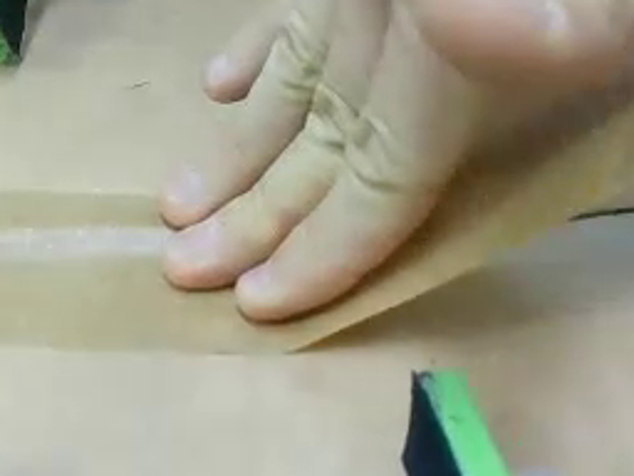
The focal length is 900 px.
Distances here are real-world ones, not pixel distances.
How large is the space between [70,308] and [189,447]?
45 mm

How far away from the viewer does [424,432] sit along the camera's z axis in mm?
137

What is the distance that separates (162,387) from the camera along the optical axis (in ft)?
0.581

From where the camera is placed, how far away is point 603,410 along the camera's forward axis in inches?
6.33

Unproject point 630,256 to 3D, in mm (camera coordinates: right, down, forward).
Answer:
(73, 5, 200)

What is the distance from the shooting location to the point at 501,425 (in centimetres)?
15.9

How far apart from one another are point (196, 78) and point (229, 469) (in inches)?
4.84

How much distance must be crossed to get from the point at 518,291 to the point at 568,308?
0.015 metres

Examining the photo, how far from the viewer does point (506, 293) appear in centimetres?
19.5

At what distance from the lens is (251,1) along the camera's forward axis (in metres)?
0.275

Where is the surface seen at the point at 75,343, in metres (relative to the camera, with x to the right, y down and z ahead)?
(-0.050, 0.023, 0.184)

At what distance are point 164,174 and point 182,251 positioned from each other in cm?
3.1

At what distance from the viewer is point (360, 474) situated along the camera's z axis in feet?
0.530

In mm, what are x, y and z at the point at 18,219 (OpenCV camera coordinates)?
(-72, -4, 209)

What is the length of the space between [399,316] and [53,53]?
0.456ft

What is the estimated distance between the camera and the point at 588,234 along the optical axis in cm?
20.7

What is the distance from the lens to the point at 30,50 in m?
0.261

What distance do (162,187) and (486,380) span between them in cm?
9.5
